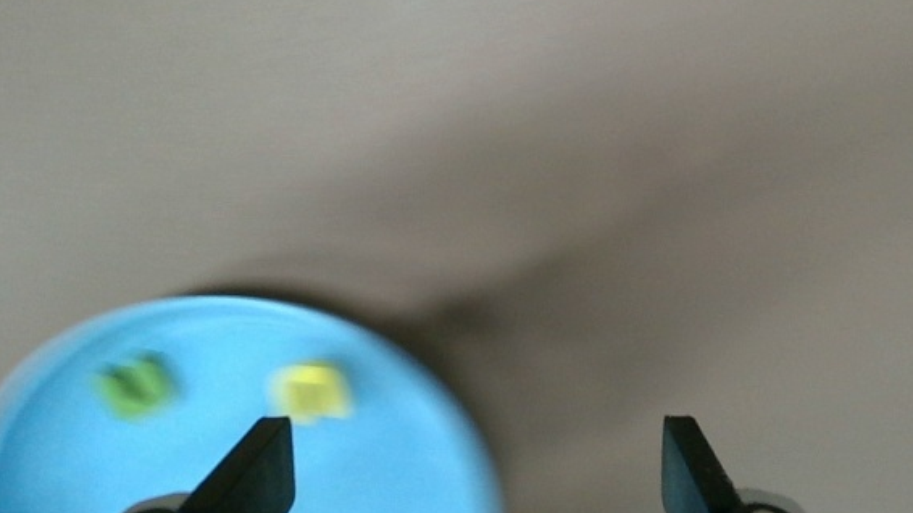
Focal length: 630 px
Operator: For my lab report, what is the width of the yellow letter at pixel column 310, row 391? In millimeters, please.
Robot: Looks like 30 millimeters.
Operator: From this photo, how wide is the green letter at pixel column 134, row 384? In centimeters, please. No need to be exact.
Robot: It's about 3 centimeters across.
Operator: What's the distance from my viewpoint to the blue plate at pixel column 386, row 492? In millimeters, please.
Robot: Close to 265 millimeters.
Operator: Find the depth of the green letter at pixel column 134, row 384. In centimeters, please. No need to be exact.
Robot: Roughly 25 centimeters.
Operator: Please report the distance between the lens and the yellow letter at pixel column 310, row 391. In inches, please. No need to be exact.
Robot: Depth: 10 inches.
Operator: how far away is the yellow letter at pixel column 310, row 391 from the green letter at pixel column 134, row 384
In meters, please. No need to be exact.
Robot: The distance is about 0.07 meters.
